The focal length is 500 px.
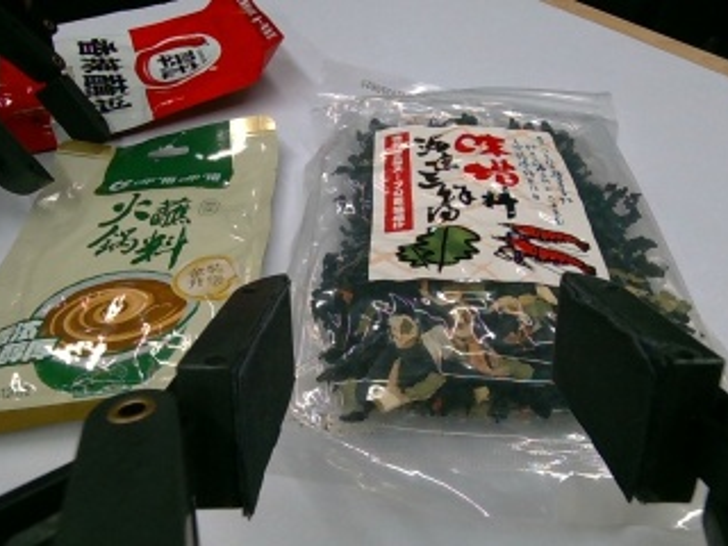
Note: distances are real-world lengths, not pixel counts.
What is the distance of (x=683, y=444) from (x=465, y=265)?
0.133 meters

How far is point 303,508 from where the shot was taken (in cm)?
16.7

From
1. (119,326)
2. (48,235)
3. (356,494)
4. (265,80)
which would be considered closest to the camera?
(356,494)

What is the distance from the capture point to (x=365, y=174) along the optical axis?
0.256 m

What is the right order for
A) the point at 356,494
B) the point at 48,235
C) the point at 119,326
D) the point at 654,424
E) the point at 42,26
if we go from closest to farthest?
the point at 654,424 → the point at 356,494 → the point at 119,326 → the point at 48,235 → the point at 42,26

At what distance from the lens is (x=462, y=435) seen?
0.540ft

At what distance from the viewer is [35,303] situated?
218 mm

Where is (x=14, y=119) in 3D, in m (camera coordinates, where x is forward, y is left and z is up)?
(0.309, 0.214, 0.094)

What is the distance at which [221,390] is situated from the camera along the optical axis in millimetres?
69

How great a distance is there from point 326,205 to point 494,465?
0.140 meters

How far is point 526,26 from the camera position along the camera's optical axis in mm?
417

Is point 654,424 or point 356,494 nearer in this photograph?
point 654,424

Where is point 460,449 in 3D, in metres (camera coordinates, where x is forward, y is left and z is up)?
(0.163, -0.032, -0.059)

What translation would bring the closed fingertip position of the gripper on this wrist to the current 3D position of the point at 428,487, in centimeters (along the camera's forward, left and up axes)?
(4.9, -0.8, -6.2)

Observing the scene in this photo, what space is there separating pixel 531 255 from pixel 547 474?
0.087m

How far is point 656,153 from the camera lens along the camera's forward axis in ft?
0.960

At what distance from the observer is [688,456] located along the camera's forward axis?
0.070m

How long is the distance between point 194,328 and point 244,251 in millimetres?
49

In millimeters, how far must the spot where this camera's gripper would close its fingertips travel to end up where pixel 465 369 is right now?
70

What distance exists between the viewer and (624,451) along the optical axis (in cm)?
7.5

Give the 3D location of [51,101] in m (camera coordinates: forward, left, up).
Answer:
(0.290, 0.180, 0.099)

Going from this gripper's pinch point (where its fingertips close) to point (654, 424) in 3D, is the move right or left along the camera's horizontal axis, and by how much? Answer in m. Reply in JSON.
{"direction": "right", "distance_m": 0.028}

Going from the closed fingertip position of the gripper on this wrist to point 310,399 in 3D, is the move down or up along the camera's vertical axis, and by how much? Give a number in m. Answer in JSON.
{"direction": "down", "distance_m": 0.036}

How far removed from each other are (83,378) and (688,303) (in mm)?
245

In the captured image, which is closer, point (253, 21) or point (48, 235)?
point (48, 235)

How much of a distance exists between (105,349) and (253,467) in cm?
15.3

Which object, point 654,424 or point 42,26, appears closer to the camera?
point 654,424
